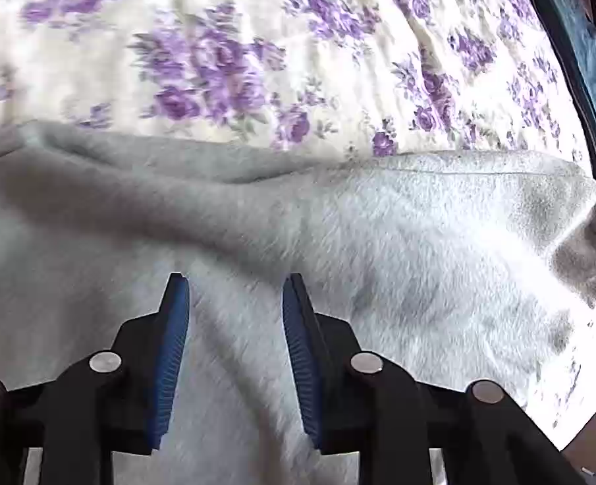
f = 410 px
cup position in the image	no cup in view
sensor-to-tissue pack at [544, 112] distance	no tissue pack visible
